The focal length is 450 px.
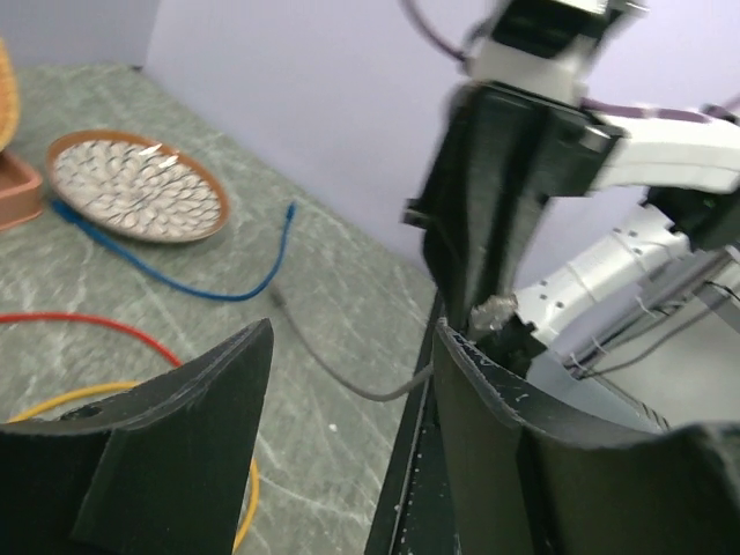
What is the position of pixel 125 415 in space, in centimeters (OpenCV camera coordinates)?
(-4.0, 2.2, 7.4)

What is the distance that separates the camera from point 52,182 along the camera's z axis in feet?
1.523

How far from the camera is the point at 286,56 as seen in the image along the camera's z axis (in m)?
0.771

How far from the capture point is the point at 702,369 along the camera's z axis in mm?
936

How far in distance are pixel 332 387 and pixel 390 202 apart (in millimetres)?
433

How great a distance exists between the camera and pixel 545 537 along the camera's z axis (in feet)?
0.206

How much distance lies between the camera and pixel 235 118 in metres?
0.846

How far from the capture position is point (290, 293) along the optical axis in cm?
60.3

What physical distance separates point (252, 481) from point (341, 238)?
1.531 feet

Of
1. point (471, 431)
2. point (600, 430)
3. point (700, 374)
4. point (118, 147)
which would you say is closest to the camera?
point (600, 430)

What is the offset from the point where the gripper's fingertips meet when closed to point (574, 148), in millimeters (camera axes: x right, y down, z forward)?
(108, -83, 74)

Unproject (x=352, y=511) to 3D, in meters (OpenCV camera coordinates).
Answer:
(-0.015, 0.218, 0.424)

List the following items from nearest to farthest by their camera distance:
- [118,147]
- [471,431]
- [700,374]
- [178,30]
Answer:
[471,431] → [118,147] → [178,30] → [700,374]

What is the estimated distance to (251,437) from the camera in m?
0.130

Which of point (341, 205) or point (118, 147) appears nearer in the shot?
point (118, 147)

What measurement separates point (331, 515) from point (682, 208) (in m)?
0.474

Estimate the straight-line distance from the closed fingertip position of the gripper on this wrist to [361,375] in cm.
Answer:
42.6

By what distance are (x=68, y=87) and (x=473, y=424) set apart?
0.797m

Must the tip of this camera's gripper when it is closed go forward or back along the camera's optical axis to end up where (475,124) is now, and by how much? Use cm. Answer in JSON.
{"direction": "forward", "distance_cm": 7.4}

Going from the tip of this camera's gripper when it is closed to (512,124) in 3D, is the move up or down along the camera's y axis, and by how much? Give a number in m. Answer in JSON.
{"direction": "up", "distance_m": 0.095}

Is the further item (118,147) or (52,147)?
(118,147)

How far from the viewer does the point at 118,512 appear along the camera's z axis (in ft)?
0.209

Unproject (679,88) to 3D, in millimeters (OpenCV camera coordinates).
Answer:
(436, -270, 628)

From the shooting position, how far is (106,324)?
1.378 feet

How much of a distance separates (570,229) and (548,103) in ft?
2.060

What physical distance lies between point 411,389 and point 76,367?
14.49 inches

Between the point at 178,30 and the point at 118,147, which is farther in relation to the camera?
the point at 178,30
